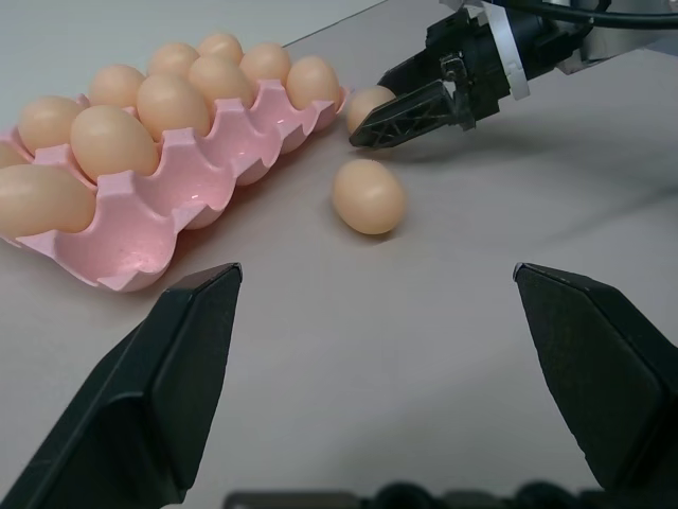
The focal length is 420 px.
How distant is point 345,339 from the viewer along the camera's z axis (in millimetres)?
187

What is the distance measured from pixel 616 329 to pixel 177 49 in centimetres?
31.0

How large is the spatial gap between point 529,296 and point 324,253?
0.139m

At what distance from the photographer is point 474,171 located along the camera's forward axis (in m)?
0.289

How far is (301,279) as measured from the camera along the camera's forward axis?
8.32 inches

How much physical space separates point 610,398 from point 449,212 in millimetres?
194

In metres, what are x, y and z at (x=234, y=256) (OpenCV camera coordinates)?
(-0.055, 0.000, 0.220)

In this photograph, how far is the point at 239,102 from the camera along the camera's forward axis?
0.850ft

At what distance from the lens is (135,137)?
21.5cm

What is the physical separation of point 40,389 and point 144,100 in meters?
0.159

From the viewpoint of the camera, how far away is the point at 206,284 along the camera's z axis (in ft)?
0.266

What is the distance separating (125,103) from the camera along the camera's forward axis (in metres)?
0.244

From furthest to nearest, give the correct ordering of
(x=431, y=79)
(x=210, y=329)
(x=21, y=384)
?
(x=431, y=79), (x=21, y=384), (x=210, y=329)

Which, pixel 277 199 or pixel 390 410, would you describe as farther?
pixel 277 199

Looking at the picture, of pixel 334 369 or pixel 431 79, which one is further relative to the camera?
pixel 431 79

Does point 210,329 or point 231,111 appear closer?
point 210,329

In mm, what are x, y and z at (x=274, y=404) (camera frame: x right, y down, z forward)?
(-25, 58, 164)

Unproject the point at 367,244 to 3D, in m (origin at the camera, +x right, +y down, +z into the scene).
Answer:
(0.016, -0.007, 0.232)

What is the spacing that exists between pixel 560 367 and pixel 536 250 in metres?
0.167

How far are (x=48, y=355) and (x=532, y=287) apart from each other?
0.186 meters

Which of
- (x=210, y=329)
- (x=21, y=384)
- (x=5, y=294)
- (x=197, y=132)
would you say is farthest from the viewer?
(x=197, y=132)

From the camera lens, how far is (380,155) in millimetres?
296

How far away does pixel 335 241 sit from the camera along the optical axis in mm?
232
